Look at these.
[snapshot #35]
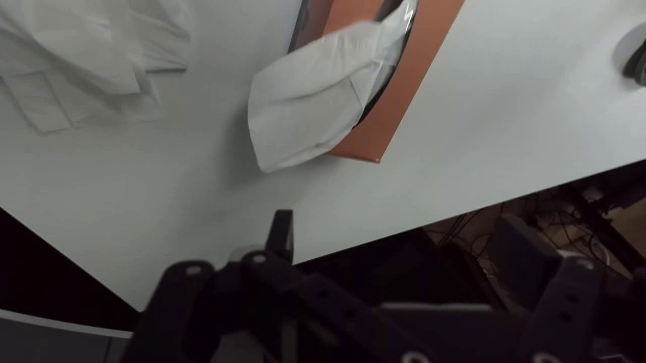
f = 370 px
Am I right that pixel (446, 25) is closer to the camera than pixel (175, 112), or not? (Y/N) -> Y.
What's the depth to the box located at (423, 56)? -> The camera is separated from the box located at (423, 56) by 0.357 meters.
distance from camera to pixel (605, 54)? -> From the lens, pixel (605, 54) is about 0.538 meters away.
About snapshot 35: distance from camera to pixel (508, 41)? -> Pixel (508, 41) lies at roughly 0.498 meters from the camera.
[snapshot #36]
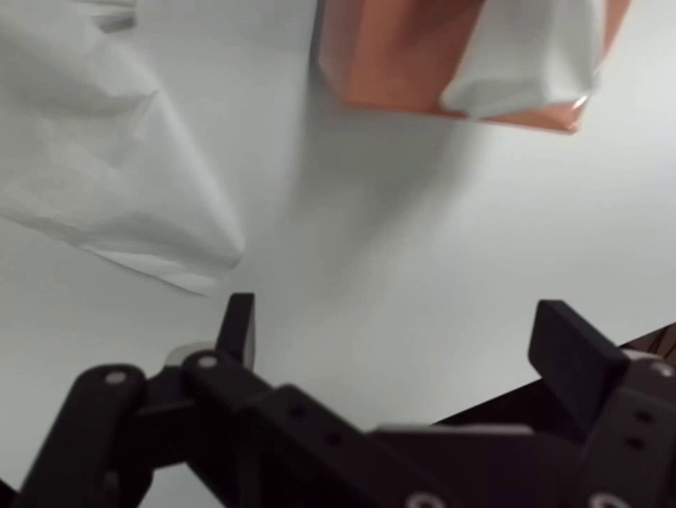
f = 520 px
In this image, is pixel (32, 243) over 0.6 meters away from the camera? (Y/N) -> N.
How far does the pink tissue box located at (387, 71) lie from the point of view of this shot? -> Relative to the camera, the pink tissue box located at (387, 71) sits at a depth of 0.224 meters.
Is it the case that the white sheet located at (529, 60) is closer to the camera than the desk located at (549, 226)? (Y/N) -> Y.
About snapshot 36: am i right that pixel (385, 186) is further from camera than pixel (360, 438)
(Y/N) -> Y.
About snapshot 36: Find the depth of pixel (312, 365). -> Pixel (312, 365) sits 0.468 meters from the camera.
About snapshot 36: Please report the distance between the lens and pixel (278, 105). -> From the lens, pixel (278, 105) is about 0.344 meters away.
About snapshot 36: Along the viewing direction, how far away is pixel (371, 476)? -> The camera's distance to pixel (371, 476) comes out to 0.074 meters.
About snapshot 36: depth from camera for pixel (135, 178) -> The image puts pixel (135, 178) at a depth of 0.351 meters.
